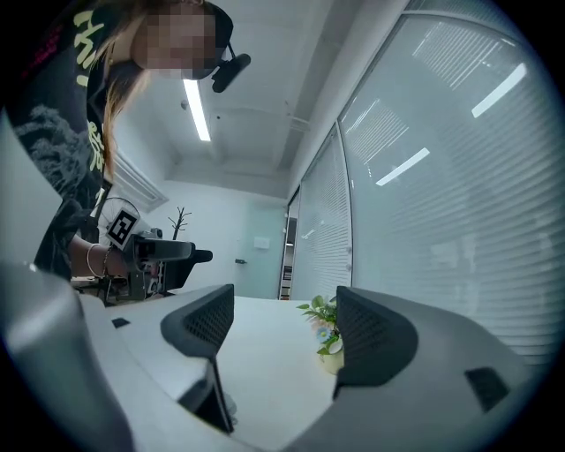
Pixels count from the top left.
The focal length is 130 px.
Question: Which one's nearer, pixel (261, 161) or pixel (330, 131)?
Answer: Pixel (330, 131)

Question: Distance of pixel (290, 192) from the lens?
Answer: Approximately 2.72 m

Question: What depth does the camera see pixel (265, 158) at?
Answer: Approximately 3.02 m

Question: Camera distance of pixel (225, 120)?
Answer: Approximately 2.04 m

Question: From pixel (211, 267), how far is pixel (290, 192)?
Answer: Approximately 2.11 m

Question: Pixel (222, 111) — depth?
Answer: Approximately 1.86 m

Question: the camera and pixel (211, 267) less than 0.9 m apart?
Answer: No

